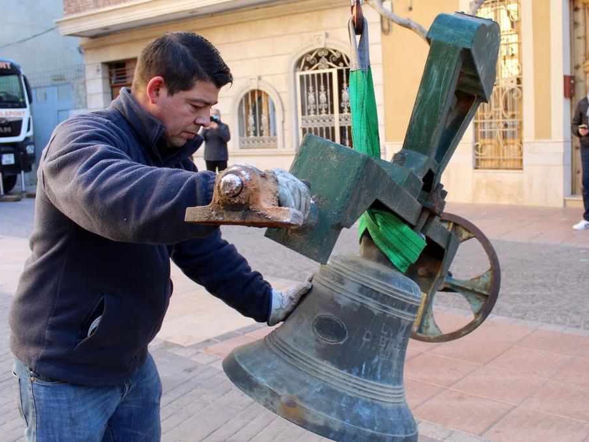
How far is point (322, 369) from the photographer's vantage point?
1.80 meters

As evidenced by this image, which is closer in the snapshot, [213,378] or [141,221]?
[141,221]

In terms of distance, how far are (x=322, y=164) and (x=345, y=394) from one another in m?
0.56

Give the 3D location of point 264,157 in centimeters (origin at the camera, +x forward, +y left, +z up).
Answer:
(1541, 63, 134)

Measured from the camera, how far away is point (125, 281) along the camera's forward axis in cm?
208

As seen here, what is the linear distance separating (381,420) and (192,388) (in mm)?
2961

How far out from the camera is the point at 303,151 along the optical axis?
165cm

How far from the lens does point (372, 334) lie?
6.02 ft

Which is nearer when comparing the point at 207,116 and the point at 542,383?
the point at 207,116

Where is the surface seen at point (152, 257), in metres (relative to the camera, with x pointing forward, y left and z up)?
(2.13, 0.41, -0.11)

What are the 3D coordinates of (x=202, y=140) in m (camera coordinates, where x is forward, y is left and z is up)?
(2.22, 0.28, 0.24)

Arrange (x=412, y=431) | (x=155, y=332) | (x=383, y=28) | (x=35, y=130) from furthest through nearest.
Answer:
1. (x=35, y=130)
2. (x=383, y=28)
3. (x=155, y=332)
4. (x=412, y=431)

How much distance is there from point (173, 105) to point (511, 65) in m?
10.3

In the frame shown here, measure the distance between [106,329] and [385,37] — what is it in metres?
11.5

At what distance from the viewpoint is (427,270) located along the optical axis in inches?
93.6

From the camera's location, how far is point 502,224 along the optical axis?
9.74 m

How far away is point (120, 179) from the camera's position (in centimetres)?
146

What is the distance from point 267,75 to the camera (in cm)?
1511

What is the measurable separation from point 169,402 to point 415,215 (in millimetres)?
2836

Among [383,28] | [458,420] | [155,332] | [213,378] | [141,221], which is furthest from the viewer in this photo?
[383,28]

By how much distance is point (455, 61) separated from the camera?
6.39 feet

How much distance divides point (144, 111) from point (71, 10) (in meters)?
18.1

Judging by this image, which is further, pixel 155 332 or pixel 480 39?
pixel 155 332
